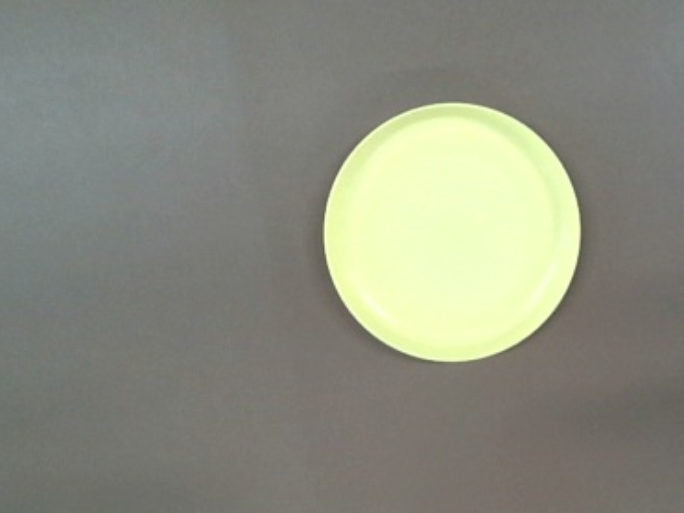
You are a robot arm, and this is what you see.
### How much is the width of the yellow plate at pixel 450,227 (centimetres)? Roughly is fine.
18 cm or so.

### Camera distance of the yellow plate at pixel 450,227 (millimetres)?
I'd say 524 mm.

